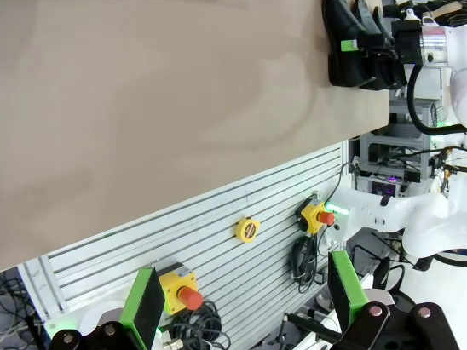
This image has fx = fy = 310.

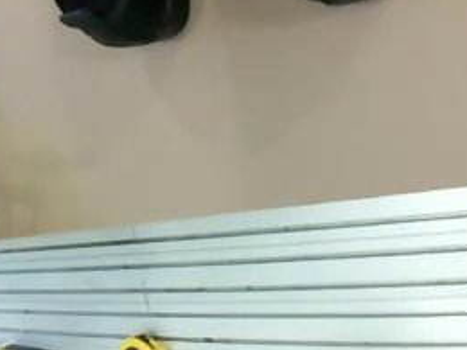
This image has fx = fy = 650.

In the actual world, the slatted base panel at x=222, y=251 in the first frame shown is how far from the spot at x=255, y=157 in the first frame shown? 0.29 metres or so.
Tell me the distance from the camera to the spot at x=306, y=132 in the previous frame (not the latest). That's 0.65 metres.
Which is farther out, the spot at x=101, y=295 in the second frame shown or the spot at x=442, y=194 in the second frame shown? The farther one is the spot at x=101, y=295 in the second frame shown.
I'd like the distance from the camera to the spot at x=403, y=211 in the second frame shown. Roughly 0.58 metres.
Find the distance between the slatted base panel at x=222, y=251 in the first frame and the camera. It's about 0.73 metres away.
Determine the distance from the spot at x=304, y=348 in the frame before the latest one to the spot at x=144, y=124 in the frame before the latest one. Estimated: 0.85 metres.
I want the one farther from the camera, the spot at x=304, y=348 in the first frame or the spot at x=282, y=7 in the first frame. The spot at x=304, y=348 in the first frame, I'd say.
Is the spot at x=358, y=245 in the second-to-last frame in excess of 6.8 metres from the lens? no
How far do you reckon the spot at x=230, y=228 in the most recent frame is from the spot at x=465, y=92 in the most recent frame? It's about 0.33 metres.
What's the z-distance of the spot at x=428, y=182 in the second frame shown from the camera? I'd say 0.43 metres.
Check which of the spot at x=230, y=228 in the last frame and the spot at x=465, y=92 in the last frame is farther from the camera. The spot at x=230, y=228 in the last frame lies farther out.
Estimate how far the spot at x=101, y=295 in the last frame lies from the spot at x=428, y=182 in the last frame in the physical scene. About 0.49 metres.
